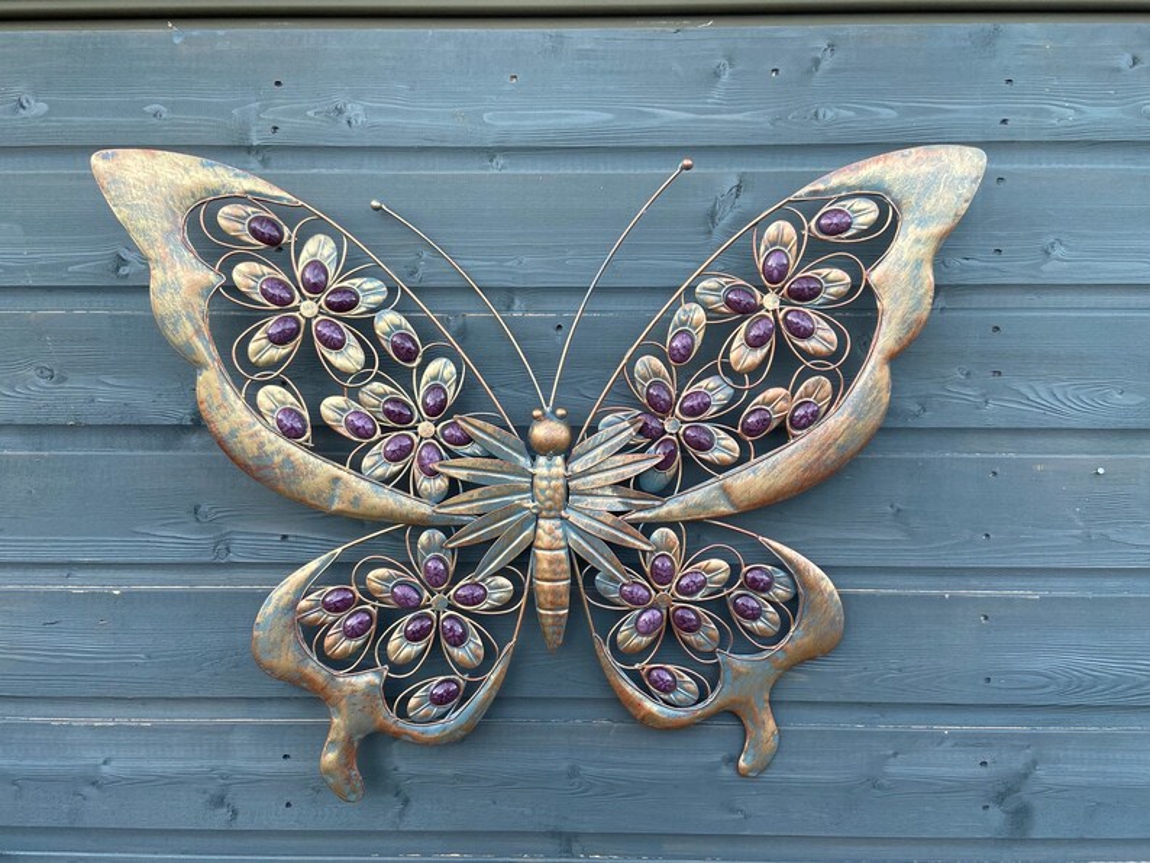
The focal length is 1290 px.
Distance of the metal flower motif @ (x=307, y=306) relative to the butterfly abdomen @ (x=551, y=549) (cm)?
27.5 centimetres
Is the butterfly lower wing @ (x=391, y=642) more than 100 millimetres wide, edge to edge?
yes
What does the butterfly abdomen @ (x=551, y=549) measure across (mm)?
28 millimetres
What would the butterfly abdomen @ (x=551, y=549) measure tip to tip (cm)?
15.5 centimetres
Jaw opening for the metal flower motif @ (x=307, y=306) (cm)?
10.9 centimetres
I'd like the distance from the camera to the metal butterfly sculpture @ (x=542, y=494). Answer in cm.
103.1 centimetres
